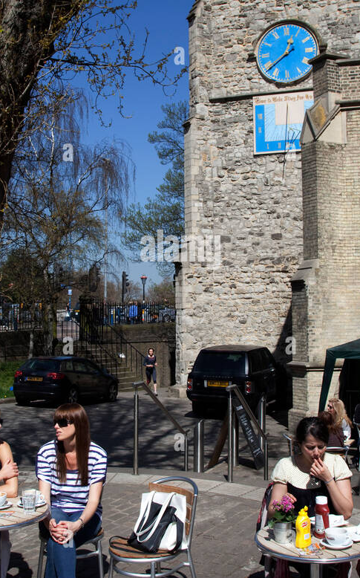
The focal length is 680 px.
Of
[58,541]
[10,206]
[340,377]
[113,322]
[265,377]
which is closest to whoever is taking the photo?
[58,541]

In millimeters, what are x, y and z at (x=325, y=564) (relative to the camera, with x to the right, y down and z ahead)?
(891, 1684, 4151)

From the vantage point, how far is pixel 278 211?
20.0 meters

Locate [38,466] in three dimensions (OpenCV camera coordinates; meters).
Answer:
(-1.00, 1.25, 4.80)

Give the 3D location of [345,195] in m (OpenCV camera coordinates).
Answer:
(3.43, -1.95, 13.99)

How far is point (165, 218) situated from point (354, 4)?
807 inches

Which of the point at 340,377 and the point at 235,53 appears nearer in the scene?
the point at 340,377

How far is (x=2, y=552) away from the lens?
4767 mm

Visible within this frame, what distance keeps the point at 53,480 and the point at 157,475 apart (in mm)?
4596

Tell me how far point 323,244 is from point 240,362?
12.2ft

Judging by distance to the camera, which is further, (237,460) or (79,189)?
(79,189)

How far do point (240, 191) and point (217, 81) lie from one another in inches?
141

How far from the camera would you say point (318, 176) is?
13546 millimetres

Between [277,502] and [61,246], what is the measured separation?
18.6 meters

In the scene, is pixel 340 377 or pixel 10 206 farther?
pixel 340 377

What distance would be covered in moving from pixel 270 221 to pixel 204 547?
48.4 ft

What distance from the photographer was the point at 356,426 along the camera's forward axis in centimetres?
1077

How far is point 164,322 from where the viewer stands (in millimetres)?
28886

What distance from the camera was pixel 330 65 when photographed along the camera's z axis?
45.8ft

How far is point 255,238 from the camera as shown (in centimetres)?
2035

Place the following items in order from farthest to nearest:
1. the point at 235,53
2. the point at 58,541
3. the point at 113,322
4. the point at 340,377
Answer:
1. the point at 113,322
2. the point at 235,53
3. the point at 340,377
4. the point at 58,541

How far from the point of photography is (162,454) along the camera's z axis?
39.2 ft

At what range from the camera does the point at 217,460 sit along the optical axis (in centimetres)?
1013
